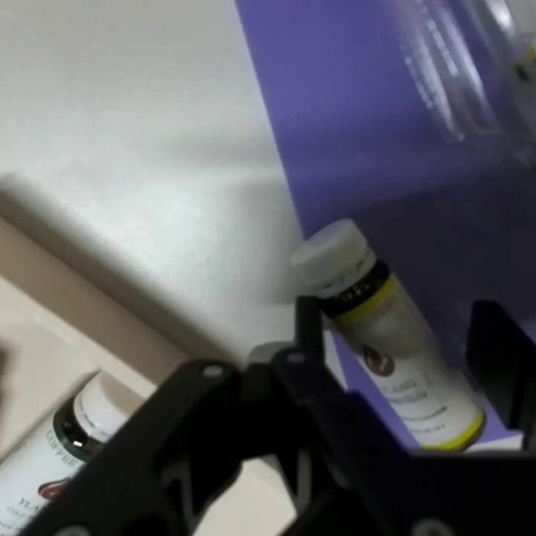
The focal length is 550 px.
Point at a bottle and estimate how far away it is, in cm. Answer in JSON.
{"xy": [415, 372], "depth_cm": 16.0}
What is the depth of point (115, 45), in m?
0.15
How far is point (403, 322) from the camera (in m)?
0.16
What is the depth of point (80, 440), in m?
0.17
